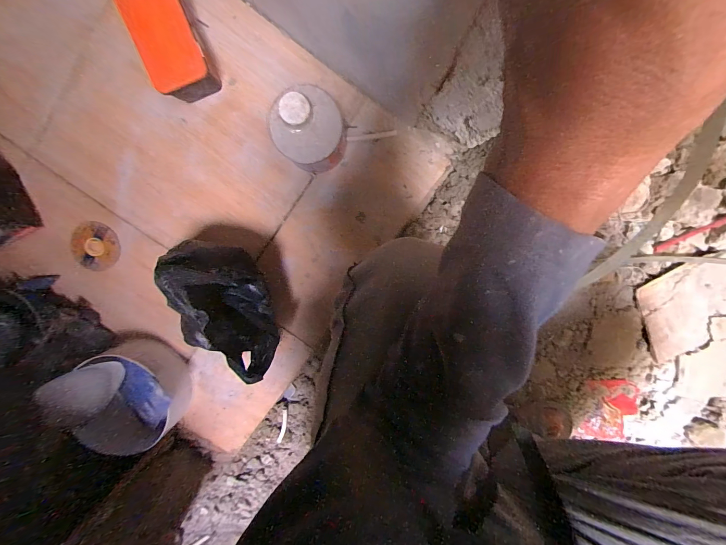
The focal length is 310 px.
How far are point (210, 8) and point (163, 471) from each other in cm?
78.8

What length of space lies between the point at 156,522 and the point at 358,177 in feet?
2.272

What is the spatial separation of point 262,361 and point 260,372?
0.054 feet

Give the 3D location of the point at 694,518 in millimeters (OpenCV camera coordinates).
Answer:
(323, 240, 306)

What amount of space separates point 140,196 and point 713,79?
0.658 m

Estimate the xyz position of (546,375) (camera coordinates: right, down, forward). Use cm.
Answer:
(33.6, 18.8, 57.5)

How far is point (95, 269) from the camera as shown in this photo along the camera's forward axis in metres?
0.550

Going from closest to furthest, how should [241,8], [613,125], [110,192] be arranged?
[613,125] < [241,8] < [110,192]

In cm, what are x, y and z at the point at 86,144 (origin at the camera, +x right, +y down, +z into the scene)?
(-46.9, -21.7, 53.2)

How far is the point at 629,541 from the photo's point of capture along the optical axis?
32.5 centimetres

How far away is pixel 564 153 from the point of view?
0.316 feet

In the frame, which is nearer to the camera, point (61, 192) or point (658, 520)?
point (658, 520)

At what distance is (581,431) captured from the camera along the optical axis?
1.950 feet

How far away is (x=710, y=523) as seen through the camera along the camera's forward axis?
298 mm

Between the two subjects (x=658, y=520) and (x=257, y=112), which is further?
(x=257, y=112)

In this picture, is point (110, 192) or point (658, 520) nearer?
point (658, 520)

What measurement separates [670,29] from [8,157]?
808mm

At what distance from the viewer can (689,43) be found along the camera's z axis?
2.73 inches

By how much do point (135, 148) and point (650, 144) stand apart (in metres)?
0.658

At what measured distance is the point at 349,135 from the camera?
1.652ft

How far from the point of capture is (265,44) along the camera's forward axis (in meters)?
0.491

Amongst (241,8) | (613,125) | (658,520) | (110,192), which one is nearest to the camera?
(613,125)

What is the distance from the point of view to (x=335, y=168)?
512 mm
